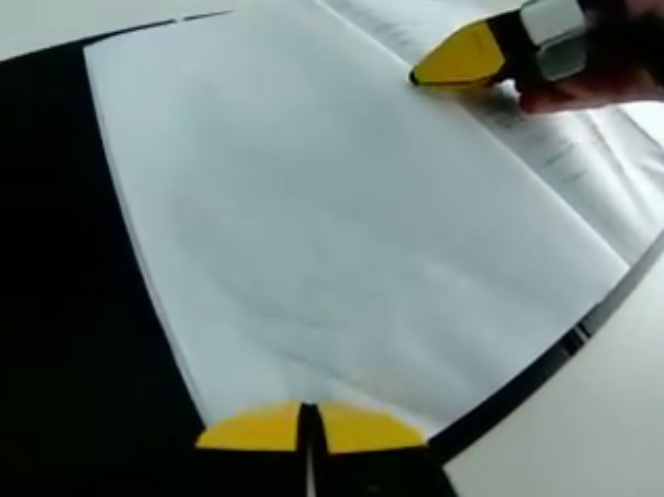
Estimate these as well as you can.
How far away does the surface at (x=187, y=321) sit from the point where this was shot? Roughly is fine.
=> 14 cm
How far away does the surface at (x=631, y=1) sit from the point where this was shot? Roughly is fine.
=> 18 cm
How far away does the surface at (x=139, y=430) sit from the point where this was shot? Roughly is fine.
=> 11 cm
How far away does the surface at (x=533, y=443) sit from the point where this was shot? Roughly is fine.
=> 13 cm
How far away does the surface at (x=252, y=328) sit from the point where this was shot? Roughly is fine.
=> 14 cm
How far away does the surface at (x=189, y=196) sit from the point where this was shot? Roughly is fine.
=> 18 cm
